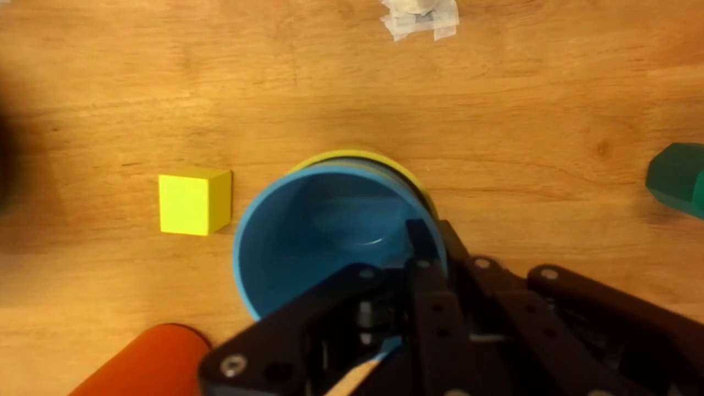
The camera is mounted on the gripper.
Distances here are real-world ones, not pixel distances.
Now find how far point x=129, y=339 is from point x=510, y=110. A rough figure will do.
roughly 299mm

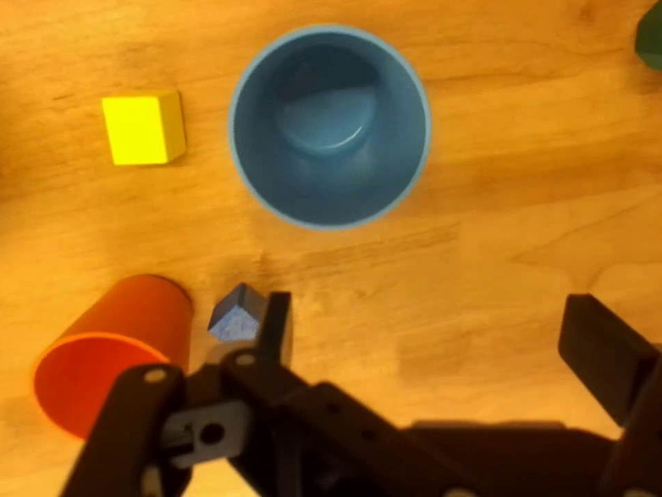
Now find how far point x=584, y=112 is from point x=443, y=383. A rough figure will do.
roughly 210mm

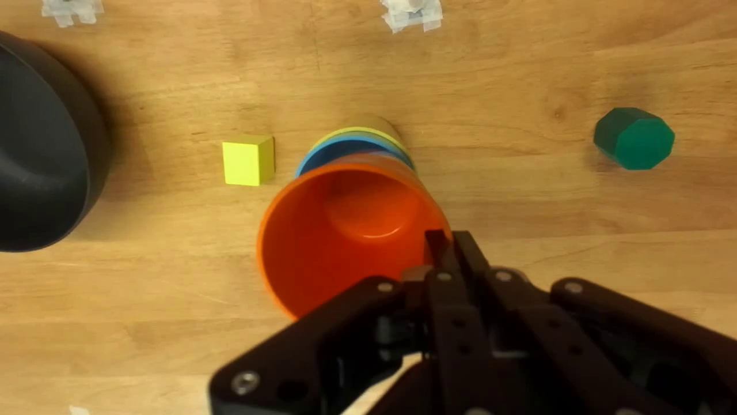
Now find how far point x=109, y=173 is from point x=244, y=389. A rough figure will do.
roughly 359mm

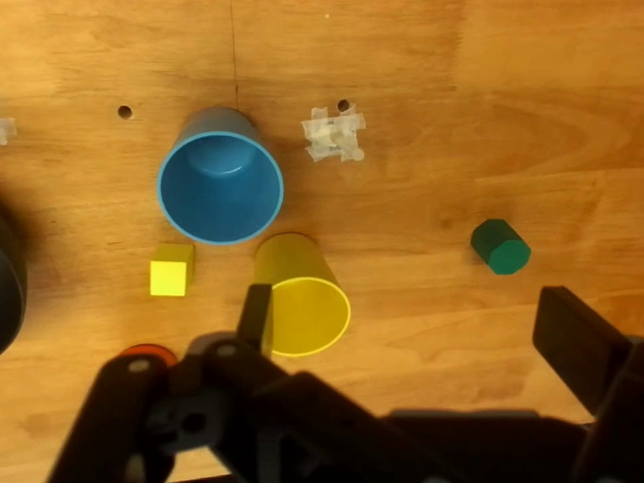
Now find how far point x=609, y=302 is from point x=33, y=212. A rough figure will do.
roughly 574mm

